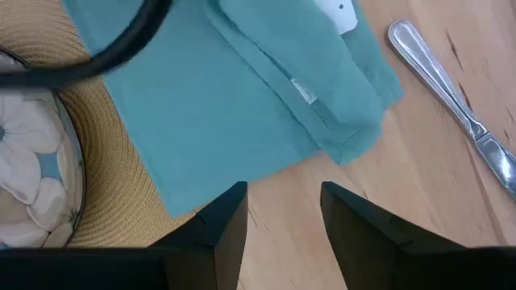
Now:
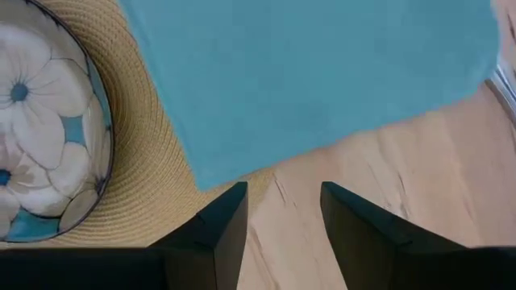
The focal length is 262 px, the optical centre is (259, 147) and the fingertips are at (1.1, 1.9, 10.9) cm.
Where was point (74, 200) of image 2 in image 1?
[52, 233]
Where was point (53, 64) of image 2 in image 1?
[26, 106]
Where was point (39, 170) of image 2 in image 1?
[17, 205]
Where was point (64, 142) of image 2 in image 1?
[40, 177]
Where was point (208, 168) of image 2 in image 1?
[177, 196]
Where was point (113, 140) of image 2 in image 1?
[85, 175]
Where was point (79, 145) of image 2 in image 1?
[55, 180]
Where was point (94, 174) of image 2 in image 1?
[70, 207]
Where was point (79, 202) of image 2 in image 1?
[56, 236]
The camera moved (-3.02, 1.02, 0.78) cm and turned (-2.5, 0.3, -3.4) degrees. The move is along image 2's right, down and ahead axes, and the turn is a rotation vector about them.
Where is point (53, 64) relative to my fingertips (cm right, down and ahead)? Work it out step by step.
In image 1: (26, 106)
Lens distortion: small
Corrected for the turn = (26, 106) rotated by (2.5, -0.3, 3.4) degrees = (25, 80)
Shift in x = 25 - 53 = -28 px
Pixels from centre = 25 - 259 = -234 px
Depth = (focal length · move right - pixels from centre · move ahead) / shift = (262 · (-3.02) - (-234) · 0.78) / (-28) = (-791.24 - (-182.52)) / (-28) = -608.72 / (-28) = 21.7 cm
Right of the camera ≈ -17.3 cm
Down from the camera ≈ -6.9 cm
From the fingertips = (right, down, depth) - fingertips = (-17.3, -6.9, 21.7) - (1.1, 1.9, 10.9) = (-18.4, -8.8, 10.8) cm
Between the fingers? no
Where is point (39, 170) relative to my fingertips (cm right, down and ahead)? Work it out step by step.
In image 1: (17, 205)
Lens distortion: small
Corrected for the turn = (17, 205) rotated by (2.5, -0.3, 3.4) degrees = (14, 179)
Shift in x = 14 - 39 = -25 px
Pixels from centre = 14 - 259 = -245 px
Depth = (focal length · move right - pixels from centre · move ahead) / shift = (262 · (-3.02) - (-245) · 0.78) / (-25) = (-791.24 - (-191.1)) / (-25) = -600.14 / (-25) = 24.0 cm
Right of the camera ≈ -20.5 cm
Down from the camera ≈ 2.1 cm
From the fingertips = (right, down, depth) - fingertips = (-20.5, 2.1, 24.0) - (1.1, 1.9, 10.9) = (-21.6, 0.2, 13.1) cm
Between the fingers? no
